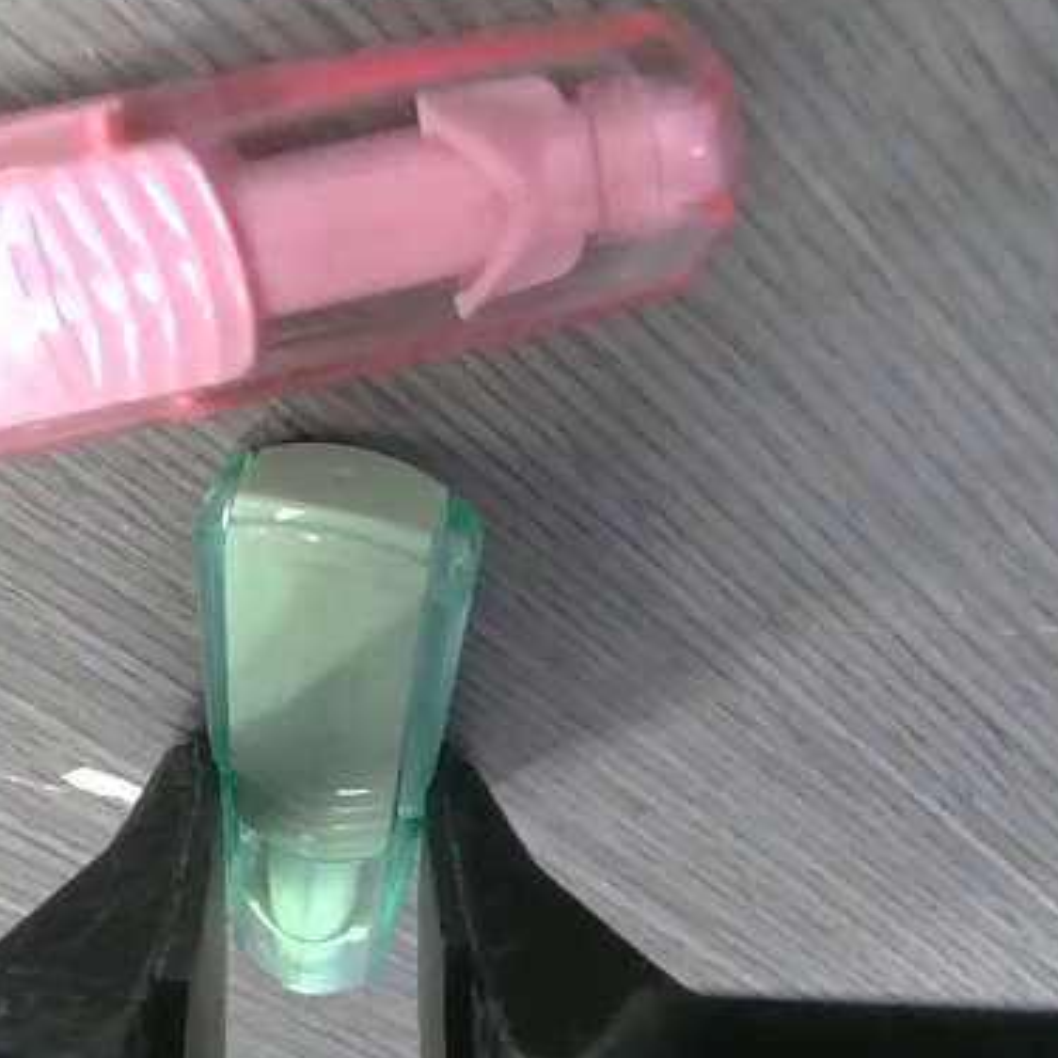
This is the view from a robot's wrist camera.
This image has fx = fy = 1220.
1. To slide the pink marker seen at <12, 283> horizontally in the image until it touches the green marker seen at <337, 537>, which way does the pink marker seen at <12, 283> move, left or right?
right
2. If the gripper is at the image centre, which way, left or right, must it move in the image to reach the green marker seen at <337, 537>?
left
